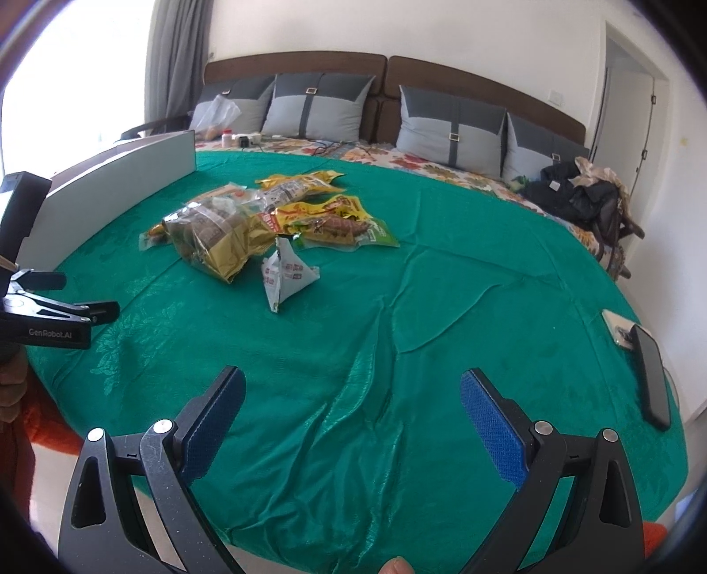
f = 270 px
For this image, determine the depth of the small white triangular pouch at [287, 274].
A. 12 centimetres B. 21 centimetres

B. 21 centimetres

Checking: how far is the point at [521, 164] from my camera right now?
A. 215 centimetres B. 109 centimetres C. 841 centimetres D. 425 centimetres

B. 109 centimetres

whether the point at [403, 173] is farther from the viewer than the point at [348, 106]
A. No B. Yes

A. No

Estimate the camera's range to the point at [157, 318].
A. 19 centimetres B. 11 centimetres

A. 19 centimetres

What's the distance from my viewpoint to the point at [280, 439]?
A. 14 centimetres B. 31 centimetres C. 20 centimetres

A. 14 centimetres

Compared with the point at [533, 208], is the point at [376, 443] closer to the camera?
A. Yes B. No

A. Yes

